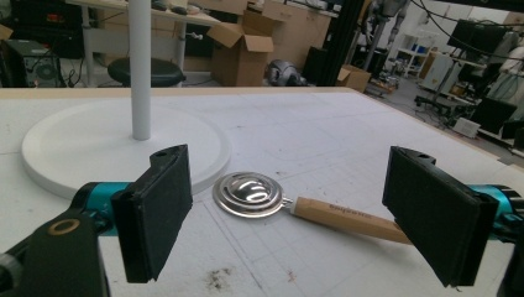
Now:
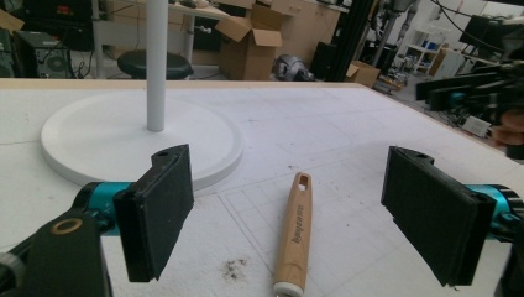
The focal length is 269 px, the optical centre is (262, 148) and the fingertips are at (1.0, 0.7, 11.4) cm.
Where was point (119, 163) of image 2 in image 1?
[103, 174]
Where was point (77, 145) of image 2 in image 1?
[59, 155]
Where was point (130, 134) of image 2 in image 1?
[115, 143]
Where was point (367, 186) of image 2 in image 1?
[355, 190]
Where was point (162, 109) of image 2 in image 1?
[148, 117]
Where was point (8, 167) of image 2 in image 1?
out of view
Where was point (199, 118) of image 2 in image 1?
[187, 125]
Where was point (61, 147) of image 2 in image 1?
[42, 158]
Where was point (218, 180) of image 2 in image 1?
[204, 187]
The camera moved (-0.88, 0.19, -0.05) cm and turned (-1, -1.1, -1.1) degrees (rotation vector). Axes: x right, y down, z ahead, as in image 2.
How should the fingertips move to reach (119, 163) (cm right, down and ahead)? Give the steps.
In image 1: (103, 174)
Lens distortion: small
Corrected for the turn = (103, 174) rotated by (1, 1.1, 1.1) degrees = (110, 166)
Disparity in x = 110 - 119 = -9 px, too small to triangulate
Depth ≈ 24.7 cm
Right of the camera = (x - centre x) · depth / focal length = (119 - 262) · 24.7 / 269 = -13.1 cm
Down from the camera = (y - centre y) · depth / focal length = (163 - 148) · 24.7 / 269 = 1.4 cm
From the fingertips = (right, down, depth) - fingertips = (-13.1, 1.4, 24.7) - (1.0, 0.7, 11.4) = (-14.1, 0.7, 13.3) cm
Is that point where the fingertips would close? no
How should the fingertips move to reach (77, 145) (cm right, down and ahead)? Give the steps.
In image 1: (59, 155)
Lens distortion: small
Corrected for the turn = (59, 155) rotated by (1, 1.1, 1.1) degrees = (67, 146)
Disparity in x = 67 - 77 = -10 px
Pixels from centre = 67 - 262 = -195 px
Depth = (focal length · move right - pixels from centre · move ahead) / disparity = (269 · (-0.88) - (-195) · (-0.05)) / (-10) = (-236.72 - 9.75) / (-10) = -246.47 / (-10) = 24.6 cm
Right of the camera ≈ -17.1 cm
Down from the camera ≈ -0.3 cm
From the fingertips = (right, down, depth) - fingertips = (-17.1, -0.3, 24.6) - (1.0, 0.7, 11.4) = (-18.1, -1.0, 13.2) cm
Is that point where the fingertips would close? no
